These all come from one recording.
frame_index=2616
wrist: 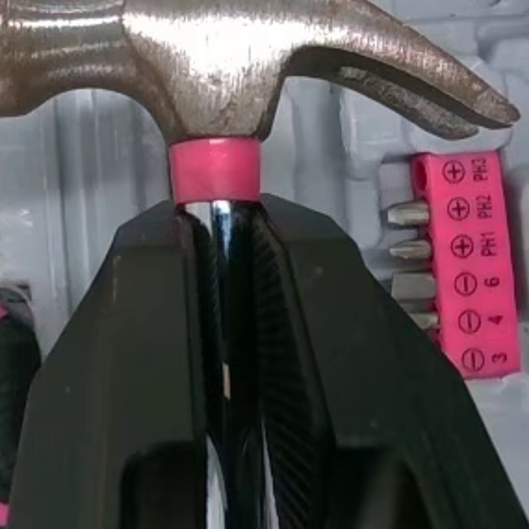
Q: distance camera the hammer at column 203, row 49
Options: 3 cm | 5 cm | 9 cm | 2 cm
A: 9 cm
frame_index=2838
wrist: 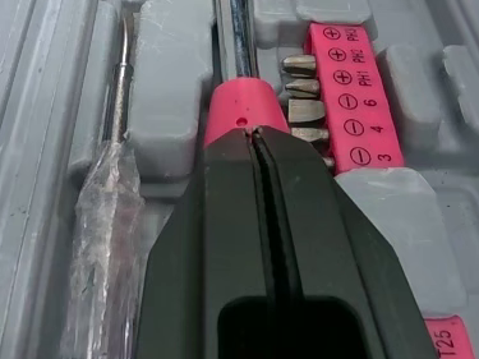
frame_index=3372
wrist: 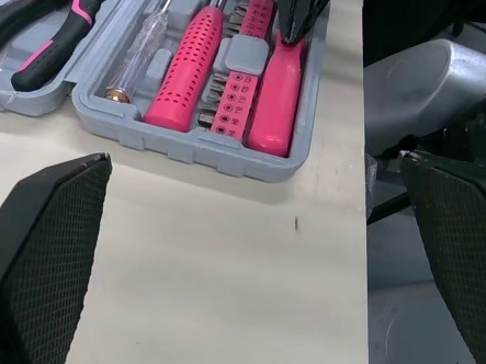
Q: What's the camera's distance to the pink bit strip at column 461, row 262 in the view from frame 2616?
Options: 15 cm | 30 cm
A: 15 cm
